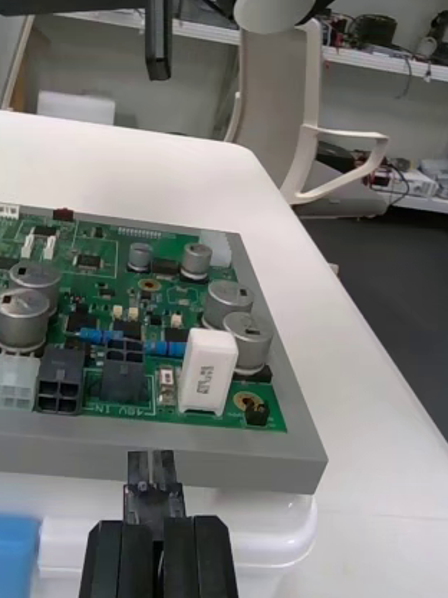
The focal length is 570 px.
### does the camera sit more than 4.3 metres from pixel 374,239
No.

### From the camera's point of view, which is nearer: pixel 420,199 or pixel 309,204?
Pixel 309,204, it seems.

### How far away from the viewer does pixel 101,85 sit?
2.85 metres, roughly.

